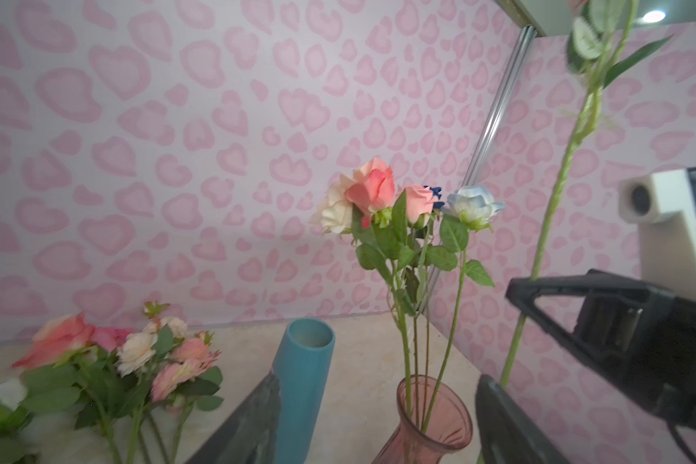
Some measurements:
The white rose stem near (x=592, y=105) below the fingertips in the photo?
No.

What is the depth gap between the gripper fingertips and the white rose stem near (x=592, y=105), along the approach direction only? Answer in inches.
About 5.6 inches.

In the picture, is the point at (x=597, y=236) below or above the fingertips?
Above.

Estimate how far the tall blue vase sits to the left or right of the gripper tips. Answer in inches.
Left by 3.7 inches.

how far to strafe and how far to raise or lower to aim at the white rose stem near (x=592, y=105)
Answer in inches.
Right by 6.0 inches, then up by 3.0 inches.

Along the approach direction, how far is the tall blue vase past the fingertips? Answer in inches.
About 7.6 inches.

